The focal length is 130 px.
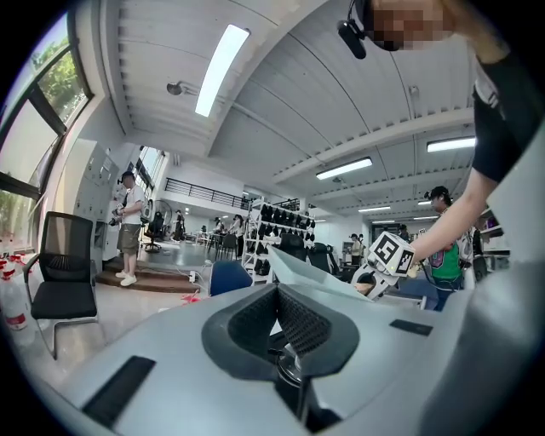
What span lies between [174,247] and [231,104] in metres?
4.688

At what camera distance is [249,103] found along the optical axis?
4.842 feet

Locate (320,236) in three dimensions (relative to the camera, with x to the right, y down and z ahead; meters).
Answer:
(2.039, 0.777, 5.492)

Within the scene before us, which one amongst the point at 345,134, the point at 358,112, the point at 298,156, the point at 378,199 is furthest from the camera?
the point at 378,199

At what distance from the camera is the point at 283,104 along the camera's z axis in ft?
4.788

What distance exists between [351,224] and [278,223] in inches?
131.19

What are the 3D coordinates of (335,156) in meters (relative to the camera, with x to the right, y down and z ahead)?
(1.144, -1.184, 2.168)

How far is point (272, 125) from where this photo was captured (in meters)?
1.853

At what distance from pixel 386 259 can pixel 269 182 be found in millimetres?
3660

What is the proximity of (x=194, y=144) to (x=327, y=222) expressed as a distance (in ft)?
17.867

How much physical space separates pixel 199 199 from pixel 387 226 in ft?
27.923

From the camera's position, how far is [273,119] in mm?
1757

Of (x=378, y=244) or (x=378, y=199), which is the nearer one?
(x=378, y=244)

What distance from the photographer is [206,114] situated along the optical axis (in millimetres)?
1302

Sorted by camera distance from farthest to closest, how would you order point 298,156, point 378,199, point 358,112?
point 378,199 > point 298,156 > point 358,112

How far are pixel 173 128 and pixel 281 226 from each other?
3185 millimetres

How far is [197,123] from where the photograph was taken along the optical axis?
5.976ft

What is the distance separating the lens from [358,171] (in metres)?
2.765

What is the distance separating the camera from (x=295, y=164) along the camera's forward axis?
2.973 m

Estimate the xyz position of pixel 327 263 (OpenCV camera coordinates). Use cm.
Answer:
(88.4, 75.0, 200.4)

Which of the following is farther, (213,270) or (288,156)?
(288,156)

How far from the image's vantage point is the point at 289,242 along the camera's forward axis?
54.20 inches

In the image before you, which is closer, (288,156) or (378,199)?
(288,156)
